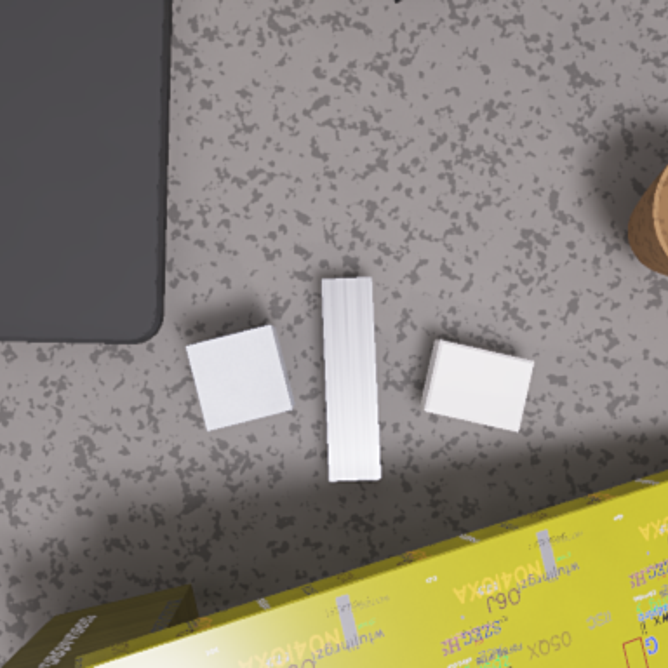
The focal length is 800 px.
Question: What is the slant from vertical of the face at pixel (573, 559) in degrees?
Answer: 75

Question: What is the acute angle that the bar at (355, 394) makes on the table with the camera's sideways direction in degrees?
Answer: 88

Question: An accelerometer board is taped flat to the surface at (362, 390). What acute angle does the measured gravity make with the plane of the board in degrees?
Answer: 90

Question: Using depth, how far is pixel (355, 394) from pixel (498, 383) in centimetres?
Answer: 4.7

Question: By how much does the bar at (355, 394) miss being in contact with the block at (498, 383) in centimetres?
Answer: 1.5

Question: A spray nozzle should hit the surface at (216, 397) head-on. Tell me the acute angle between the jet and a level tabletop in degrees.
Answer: 90

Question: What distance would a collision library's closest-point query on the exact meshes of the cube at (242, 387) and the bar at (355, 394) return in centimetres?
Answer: 1.1

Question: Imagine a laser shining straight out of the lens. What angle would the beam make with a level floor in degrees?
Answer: 89

